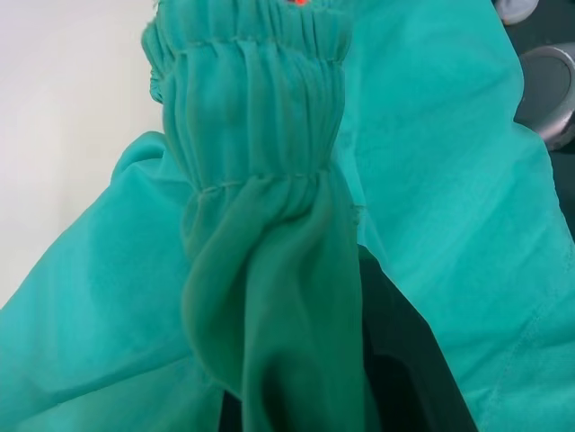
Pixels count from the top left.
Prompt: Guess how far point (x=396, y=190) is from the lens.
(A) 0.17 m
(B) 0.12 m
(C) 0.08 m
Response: (B) 0.12 m

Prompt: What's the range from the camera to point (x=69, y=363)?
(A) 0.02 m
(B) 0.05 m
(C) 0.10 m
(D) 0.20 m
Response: (C) 0.10 m

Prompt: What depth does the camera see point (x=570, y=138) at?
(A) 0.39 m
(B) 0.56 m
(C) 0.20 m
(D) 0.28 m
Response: (D) 0.28 m

